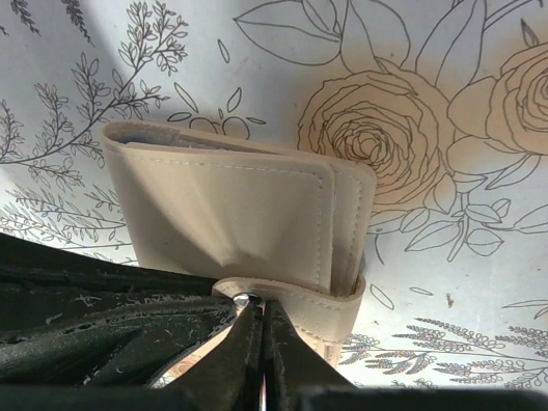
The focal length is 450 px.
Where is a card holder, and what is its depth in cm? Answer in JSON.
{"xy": [245, 212], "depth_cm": 12.5}
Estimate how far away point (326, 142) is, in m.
0.119
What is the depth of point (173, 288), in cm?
13.8
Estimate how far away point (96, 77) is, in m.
0.131
